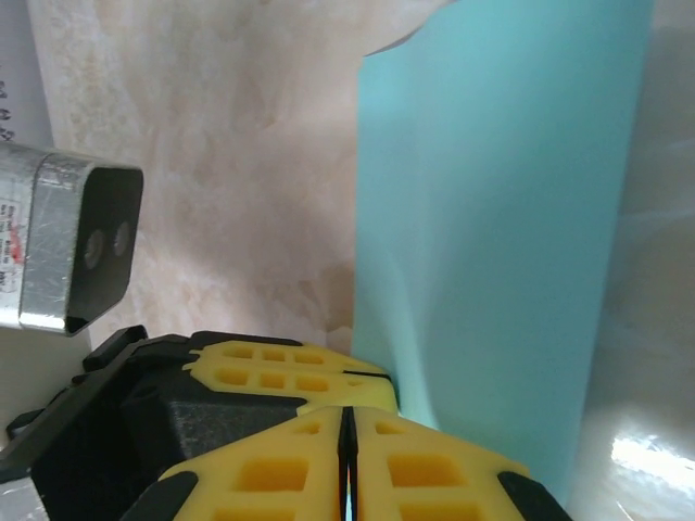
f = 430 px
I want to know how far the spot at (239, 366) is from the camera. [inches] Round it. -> 5 inches
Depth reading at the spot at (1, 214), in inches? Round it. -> 4 inches
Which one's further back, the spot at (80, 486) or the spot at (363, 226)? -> the spot at (363, 226)
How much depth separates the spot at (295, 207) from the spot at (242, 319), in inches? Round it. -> 2 inches
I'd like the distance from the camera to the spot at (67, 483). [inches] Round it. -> 4 inches
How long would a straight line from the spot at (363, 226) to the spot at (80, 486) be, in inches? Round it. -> 4 inches
